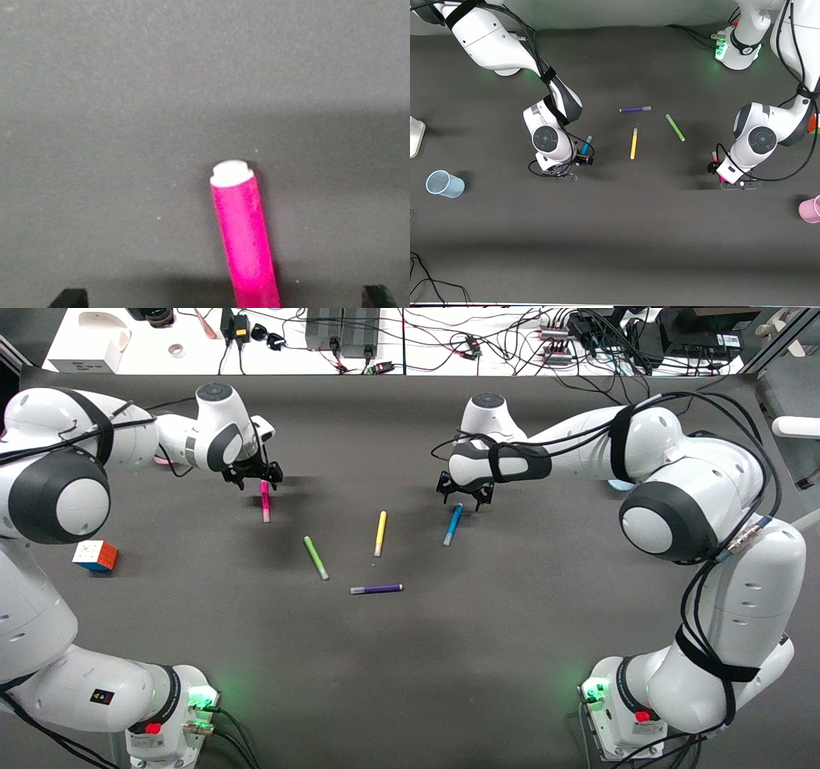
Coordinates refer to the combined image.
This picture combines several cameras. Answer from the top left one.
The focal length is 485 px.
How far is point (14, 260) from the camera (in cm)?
18.6
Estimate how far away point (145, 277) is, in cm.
18.4
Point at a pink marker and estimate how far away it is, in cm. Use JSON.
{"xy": [254, 296], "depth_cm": 16.8}
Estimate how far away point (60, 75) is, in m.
0.170
